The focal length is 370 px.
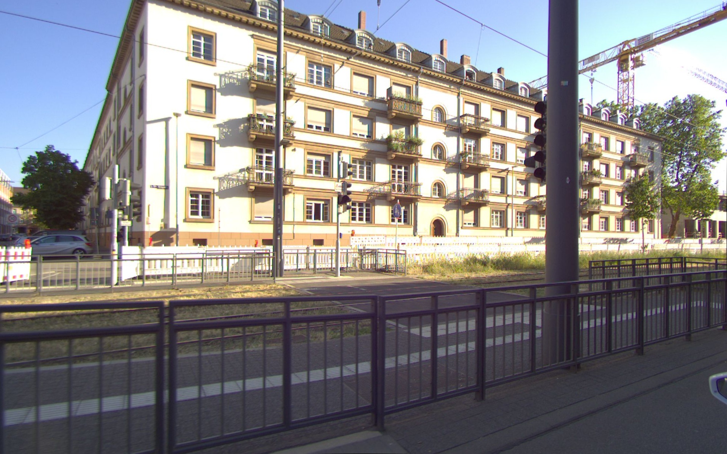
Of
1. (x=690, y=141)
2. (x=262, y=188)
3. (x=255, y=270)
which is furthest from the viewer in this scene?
(x=690, y=141)

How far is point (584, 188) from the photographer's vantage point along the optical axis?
44.3 metres

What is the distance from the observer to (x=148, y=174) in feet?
71.0

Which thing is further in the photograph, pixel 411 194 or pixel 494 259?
pixel 411 194

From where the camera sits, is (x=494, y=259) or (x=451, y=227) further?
(x=451, y=227)

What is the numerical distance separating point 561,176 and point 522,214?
3768 centimetres

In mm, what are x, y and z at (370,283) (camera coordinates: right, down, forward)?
(134, 1566, 11399)

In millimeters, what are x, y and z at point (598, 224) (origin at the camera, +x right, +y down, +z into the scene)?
(28440, -557, 45688)

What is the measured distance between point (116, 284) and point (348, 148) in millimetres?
20566

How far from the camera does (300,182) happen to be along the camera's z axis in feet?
86.1

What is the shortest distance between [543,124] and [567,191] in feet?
2.59

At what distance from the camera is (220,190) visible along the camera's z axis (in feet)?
77.5

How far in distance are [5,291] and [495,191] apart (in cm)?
3490

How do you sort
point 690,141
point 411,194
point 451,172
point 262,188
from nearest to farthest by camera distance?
point 262,188 < point 411,194 < point 451,172 < point 690,141

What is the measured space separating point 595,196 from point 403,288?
43.1m

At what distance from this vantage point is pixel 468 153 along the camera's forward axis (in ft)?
114

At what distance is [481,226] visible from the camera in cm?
3530

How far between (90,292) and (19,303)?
143 cm

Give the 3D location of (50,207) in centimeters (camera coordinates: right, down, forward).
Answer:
(-2842, -189, 3351)

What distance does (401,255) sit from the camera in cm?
1686

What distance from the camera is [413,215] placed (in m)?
31.2

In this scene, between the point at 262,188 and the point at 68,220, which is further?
the point at 68,220

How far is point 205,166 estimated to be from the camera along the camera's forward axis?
23.1 metres
